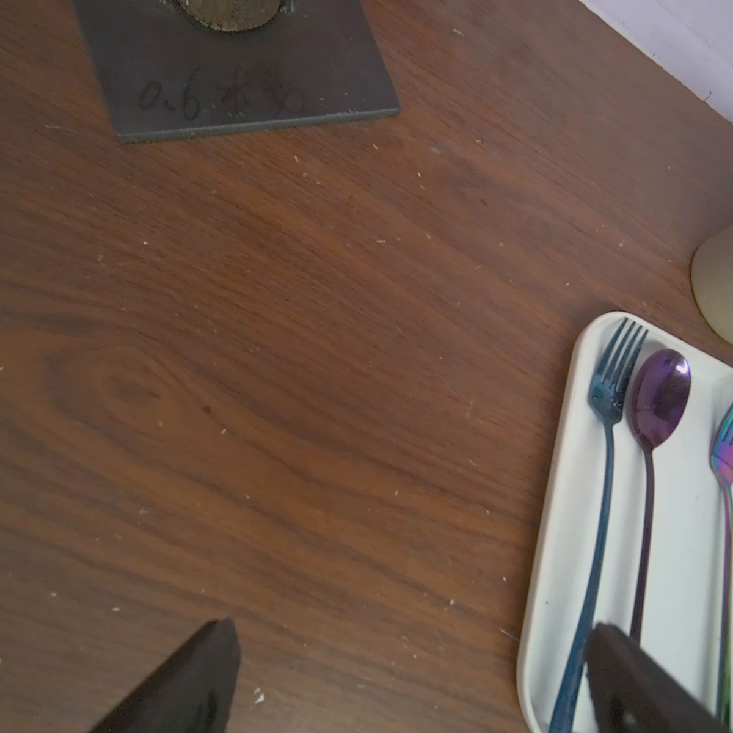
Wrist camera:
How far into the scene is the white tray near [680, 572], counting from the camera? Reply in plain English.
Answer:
The white tray near [680, 572] sits about 25.1 centimeters away.
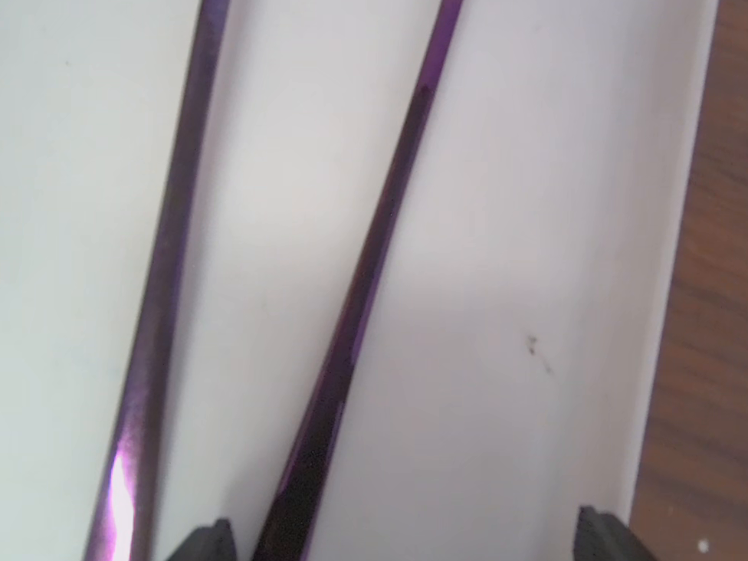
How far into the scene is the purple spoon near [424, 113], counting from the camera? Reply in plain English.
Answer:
The purple spoon near [424, 113] sits about 10.7 centimeters away.
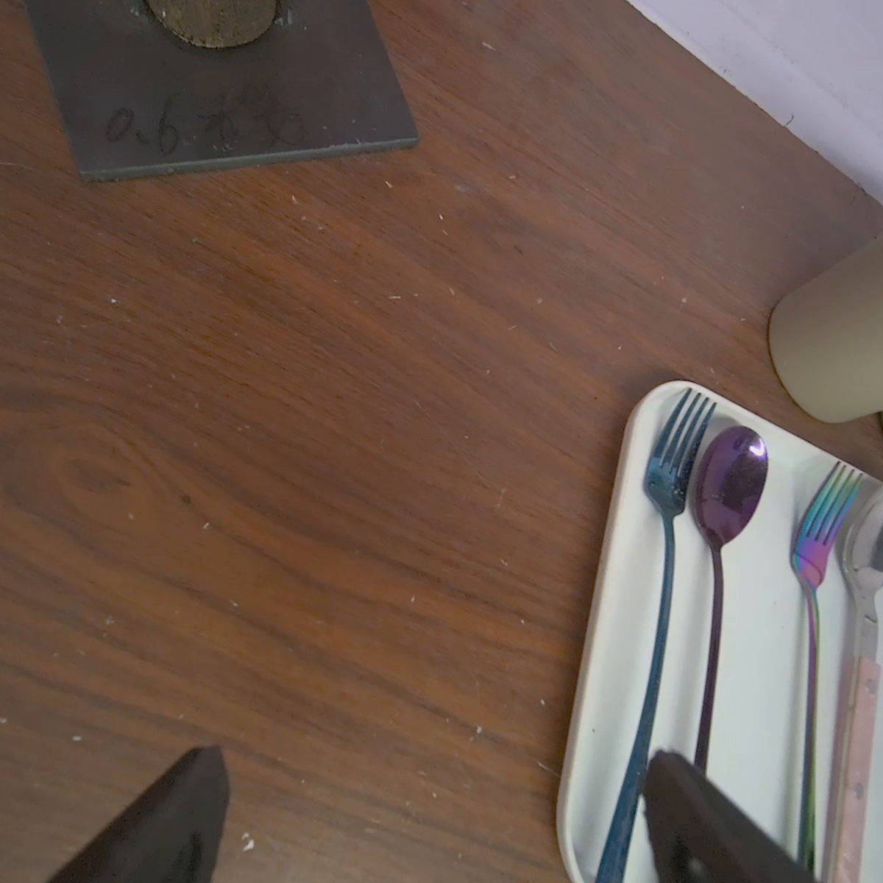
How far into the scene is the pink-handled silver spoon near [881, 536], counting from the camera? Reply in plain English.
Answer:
The pink-handled silver spoon near [881, 536] sits about 26.9 centimeters away.
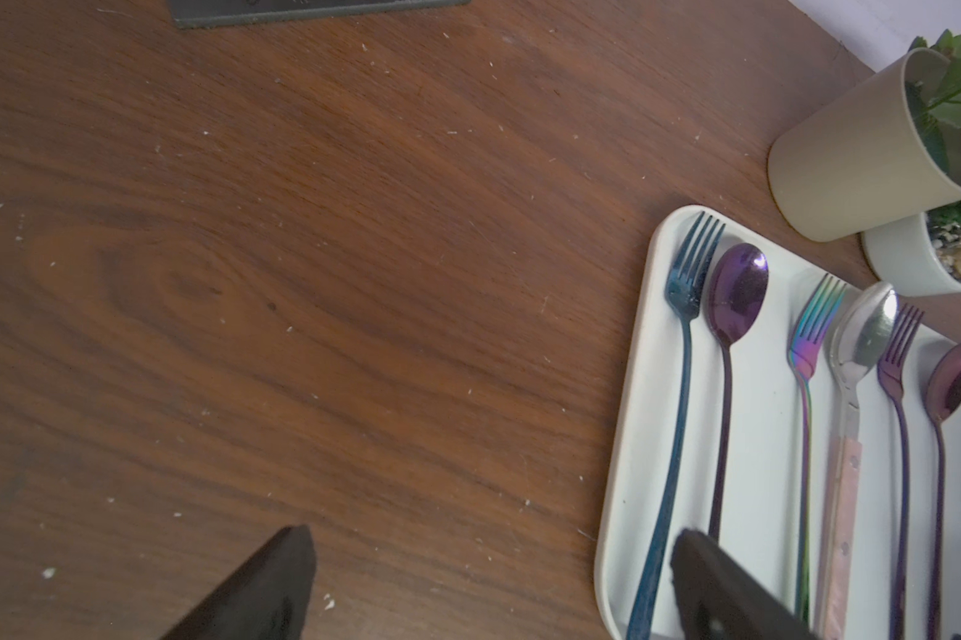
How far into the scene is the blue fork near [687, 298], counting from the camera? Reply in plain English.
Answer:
The blue fork near [687, 298] sits about 25.0 centimeters away.
